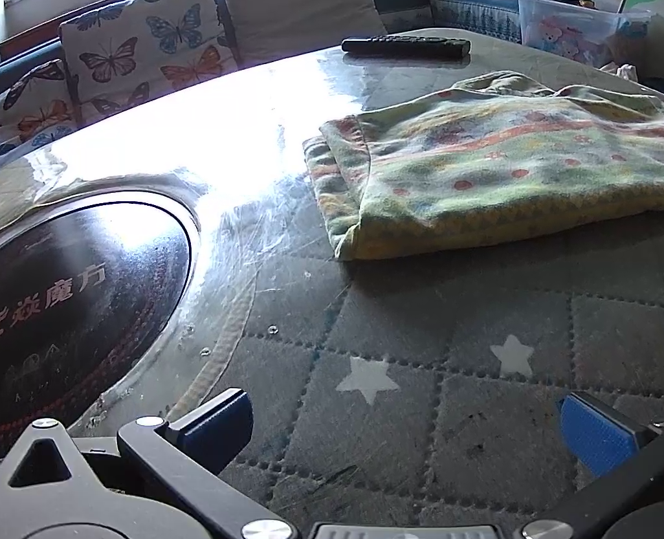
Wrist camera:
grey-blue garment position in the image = No grey-blue garment in this image.
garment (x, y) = (534, 167)
